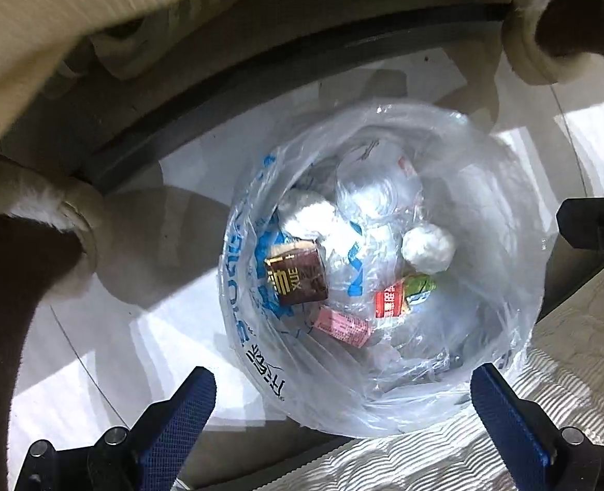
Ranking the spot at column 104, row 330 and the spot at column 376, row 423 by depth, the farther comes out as the spot at column 104, row 330.
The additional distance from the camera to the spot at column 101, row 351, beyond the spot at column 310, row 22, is 13 centimetres.
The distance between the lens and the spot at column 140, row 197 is 33 centimetres.
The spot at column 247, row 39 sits 24 centimetres from the camera.
